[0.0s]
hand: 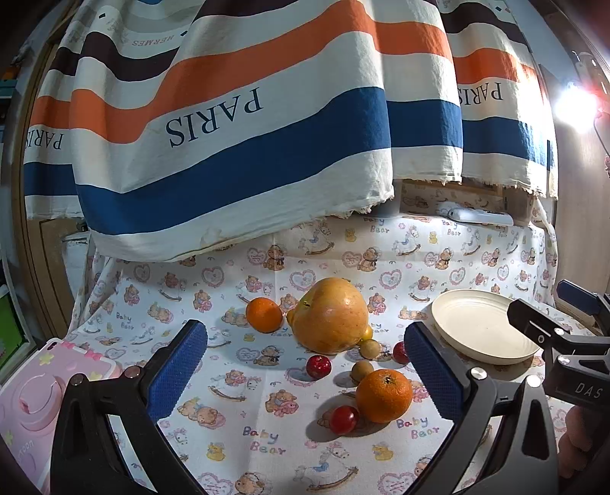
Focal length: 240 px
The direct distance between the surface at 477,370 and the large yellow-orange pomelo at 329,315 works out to 6.6 inches.
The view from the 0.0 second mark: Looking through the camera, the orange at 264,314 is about 11.4 inches away.
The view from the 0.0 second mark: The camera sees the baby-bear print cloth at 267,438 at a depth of 5.9 inches.
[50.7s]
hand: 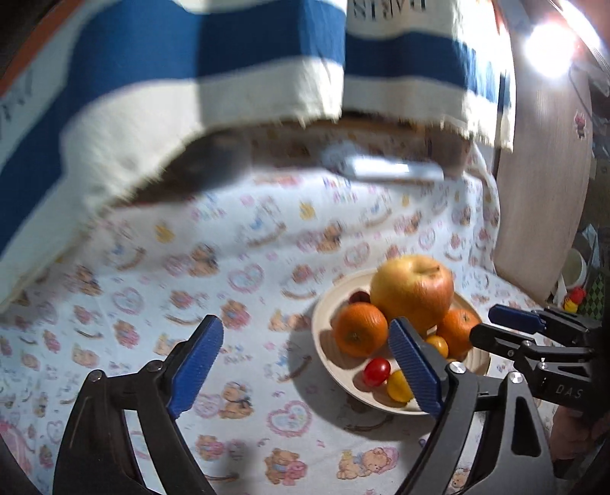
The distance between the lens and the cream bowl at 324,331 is 8.9 inches.
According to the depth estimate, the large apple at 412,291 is 7.4 inches from the camera.
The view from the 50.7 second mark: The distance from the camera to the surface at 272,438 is 5.5 inches.
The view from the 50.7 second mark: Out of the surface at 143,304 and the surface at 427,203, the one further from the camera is the surface at 427,203.
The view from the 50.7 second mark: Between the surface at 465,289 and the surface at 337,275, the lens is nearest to the surface at 337,275.
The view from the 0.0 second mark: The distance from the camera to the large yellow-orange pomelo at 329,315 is 8.7 inches.
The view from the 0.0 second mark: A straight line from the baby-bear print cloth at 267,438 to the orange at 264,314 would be 6.4 inches long.
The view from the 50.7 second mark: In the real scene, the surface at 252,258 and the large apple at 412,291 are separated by 6.0 inches, point to point.
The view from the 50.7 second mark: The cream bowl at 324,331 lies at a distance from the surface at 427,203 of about 8.7 inches.
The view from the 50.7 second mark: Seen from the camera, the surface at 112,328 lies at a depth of 7.3 inches.
